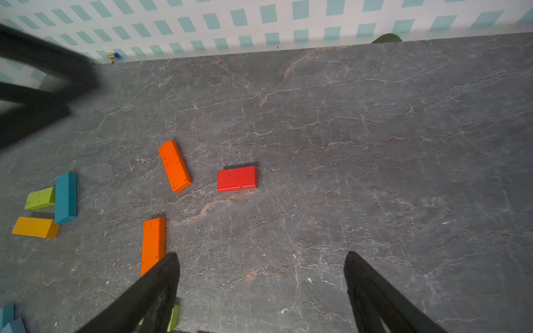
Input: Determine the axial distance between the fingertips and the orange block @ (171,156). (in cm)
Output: 23.5cm
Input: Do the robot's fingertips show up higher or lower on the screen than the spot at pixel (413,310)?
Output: higher
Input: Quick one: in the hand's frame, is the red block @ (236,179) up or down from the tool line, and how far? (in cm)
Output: 6.3cm down
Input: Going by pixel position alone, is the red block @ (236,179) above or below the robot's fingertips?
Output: above
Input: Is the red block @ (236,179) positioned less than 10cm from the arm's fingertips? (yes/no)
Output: no
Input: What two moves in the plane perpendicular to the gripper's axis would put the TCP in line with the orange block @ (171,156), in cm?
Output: 16.4cm left, then 5.2cm down
